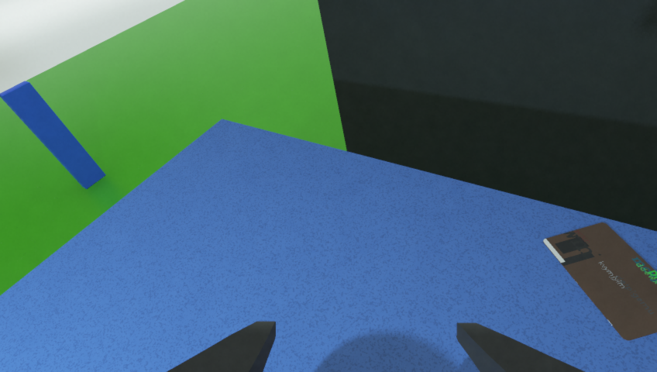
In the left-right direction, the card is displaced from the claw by 18.9 centimeters right.
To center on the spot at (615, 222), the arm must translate right.
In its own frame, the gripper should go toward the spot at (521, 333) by 11.6 centimeters right and 5.1 centimeters down.
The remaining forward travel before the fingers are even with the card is 13.9 centimeters.
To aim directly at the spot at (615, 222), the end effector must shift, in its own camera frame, up.
